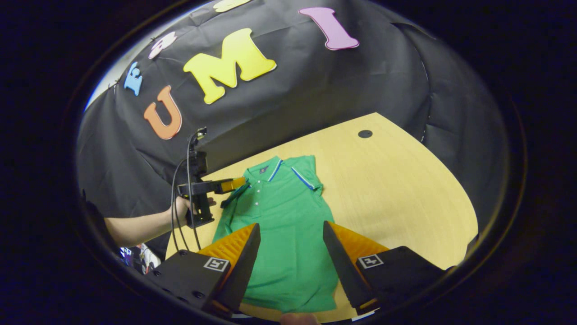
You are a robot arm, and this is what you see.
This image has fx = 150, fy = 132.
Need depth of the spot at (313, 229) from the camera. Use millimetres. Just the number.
282
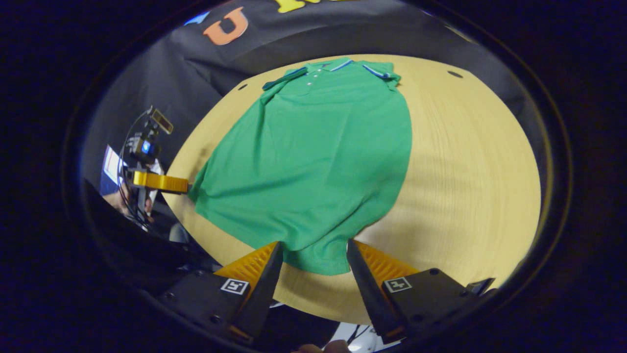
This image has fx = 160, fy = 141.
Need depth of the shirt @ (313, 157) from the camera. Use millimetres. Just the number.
190
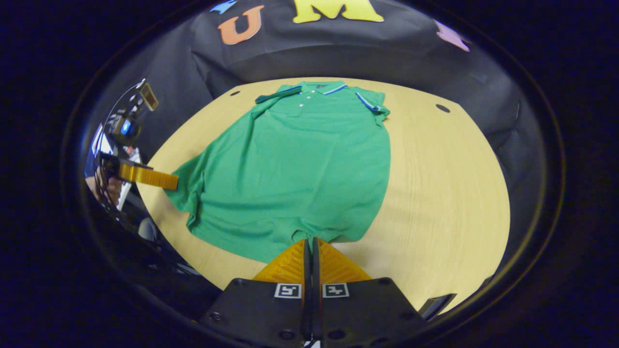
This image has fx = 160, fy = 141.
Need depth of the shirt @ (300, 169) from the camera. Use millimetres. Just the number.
219
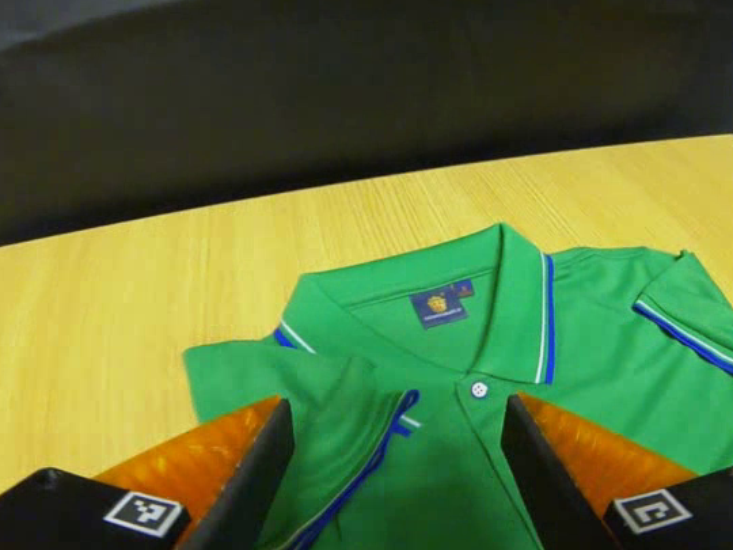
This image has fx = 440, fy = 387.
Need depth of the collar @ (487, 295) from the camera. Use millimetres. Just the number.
250
